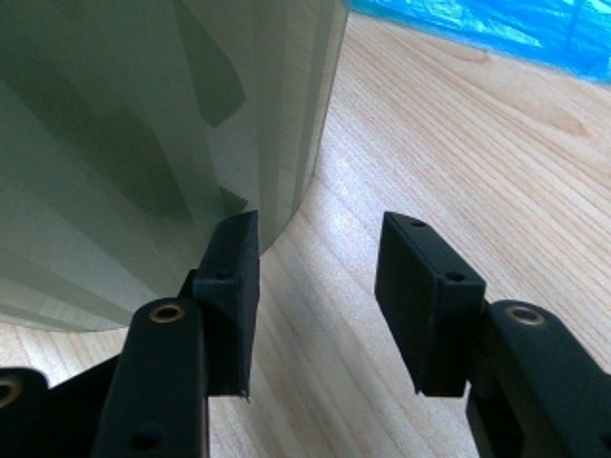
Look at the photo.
**Question:** Need to know the nearer one: point (88, 161) or point (310, 312).
**Answer:** Closer: point (88, 161)

**Question:** Tell me how far into the scene point (352, 422) sits, measured from the camera.
**Answer:** It's about 11.9 cm away.

**Question:** Please estimate how far point (50, 208) lies from point (220, 287).
**Answer:** Roughly 3.1 cm.

**Question:** Estimate the camera's range to point (50, 208).
**Answer:** Roughly 6.6 cm.

**Question:** distance from camera to point (273, 107)?
**Answer:** About 8.5 cm.

